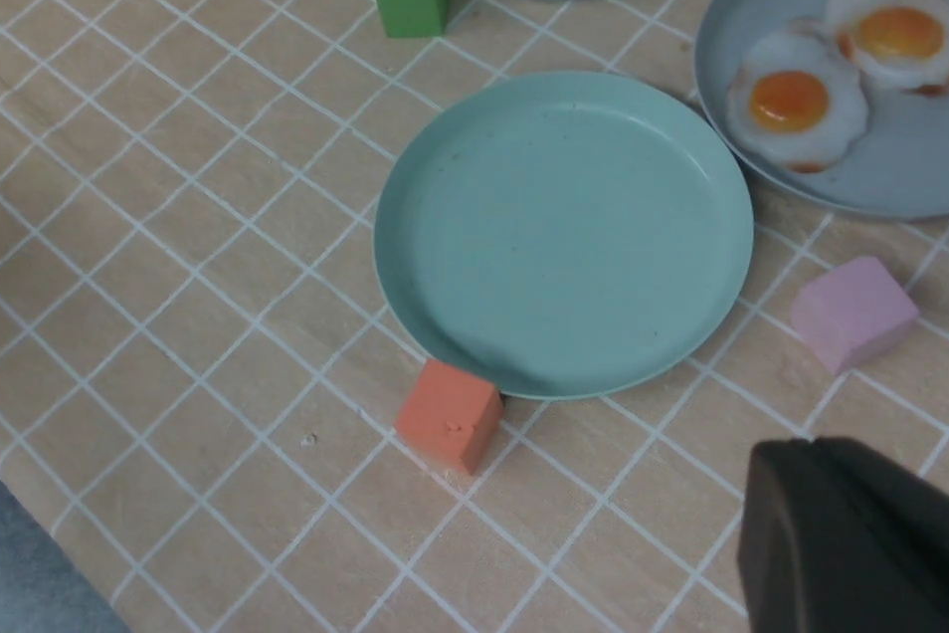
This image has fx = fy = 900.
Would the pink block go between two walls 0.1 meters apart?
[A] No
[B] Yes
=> [B] Yes
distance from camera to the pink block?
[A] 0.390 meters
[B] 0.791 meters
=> [A] 0.390 meters
